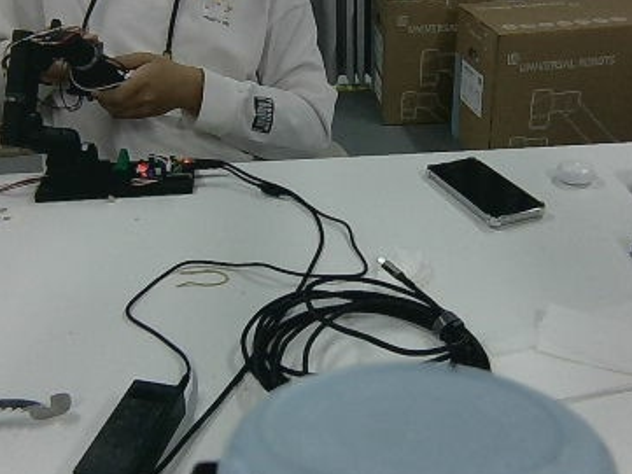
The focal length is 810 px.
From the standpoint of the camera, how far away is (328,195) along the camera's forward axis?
1.029 metres

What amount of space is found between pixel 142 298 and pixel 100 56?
428 millimetres

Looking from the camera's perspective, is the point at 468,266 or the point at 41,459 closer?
the point at 41,459

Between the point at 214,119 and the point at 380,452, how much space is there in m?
1.169

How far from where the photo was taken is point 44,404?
69.5cm

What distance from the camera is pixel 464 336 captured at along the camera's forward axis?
0.753 meters

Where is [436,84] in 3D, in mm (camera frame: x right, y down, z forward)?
(447, -564, 2983)

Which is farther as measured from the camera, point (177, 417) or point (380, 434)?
point (177, 417)

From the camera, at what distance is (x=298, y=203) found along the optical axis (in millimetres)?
1012

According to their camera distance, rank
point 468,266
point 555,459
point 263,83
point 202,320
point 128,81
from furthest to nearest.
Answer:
point 263,83
point 128,81
point 468,266
point 202,320
point 555,459

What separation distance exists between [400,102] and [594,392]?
2.417m

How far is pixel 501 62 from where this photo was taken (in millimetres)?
2507

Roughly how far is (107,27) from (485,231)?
719mm

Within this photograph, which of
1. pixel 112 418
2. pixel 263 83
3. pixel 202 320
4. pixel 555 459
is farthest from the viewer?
pixel 263 83

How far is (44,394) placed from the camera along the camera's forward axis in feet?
2.366

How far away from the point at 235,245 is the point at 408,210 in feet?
0.709

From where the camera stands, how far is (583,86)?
8.499 ft

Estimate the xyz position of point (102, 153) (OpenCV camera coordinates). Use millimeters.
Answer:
(-331, -131, 1270)

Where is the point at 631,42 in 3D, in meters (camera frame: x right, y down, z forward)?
(1.002, -0.618, 2.544)

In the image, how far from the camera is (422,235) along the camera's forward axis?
93.7cm

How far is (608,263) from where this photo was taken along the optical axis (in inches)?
34.43

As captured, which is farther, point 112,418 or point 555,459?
point 112,418

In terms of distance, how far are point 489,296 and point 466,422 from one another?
0.727 meters
